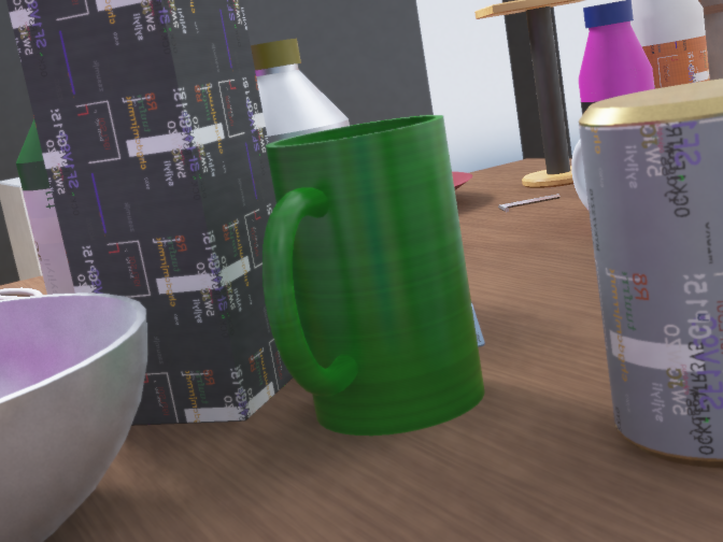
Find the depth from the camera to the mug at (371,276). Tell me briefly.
Close to 356 mm.
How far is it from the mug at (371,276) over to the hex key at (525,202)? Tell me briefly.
Around 473 mm, point to point.
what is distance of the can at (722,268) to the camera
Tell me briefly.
279 mm, roughly.
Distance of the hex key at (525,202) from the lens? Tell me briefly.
Around 807 mm.
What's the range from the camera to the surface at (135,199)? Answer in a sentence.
It's roughly 400 mm from the lens.
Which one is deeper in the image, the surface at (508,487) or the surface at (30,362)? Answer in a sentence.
The surface at (30,362), it's more distant.
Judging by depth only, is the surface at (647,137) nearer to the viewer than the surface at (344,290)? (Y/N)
Y
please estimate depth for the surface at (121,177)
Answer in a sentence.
It's about 400 mm away.
